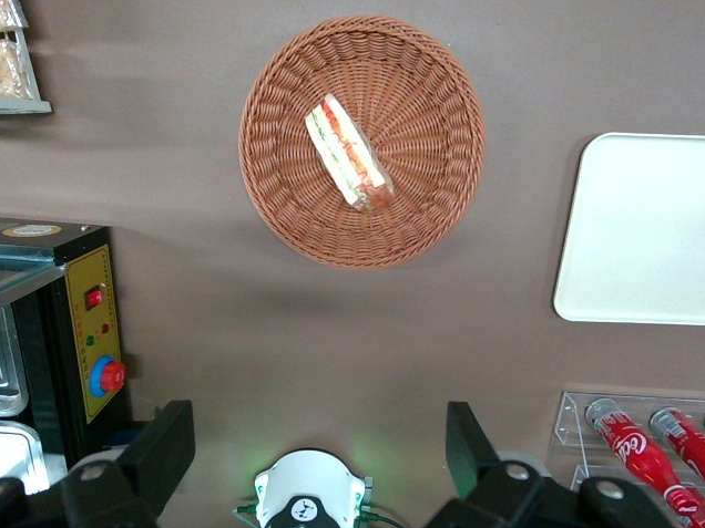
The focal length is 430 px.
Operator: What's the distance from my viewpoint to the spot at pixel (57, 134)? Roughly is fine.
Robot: 568 millimetres
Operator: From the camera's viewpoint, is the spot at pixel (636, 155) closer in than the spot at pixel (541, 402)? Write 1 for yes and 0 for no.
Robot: 1
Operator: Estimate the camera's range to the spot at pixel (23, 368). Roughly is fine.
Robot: 537 millimetres
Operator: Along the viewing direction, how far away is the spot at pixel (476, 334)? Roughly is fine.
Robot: 647 millimetres
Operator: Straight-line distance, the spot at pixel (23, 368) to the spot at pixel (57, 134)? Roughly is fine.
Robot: 304 millimetres
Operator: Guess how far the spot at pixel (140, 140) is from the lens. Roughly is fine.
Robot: 569 millimetres
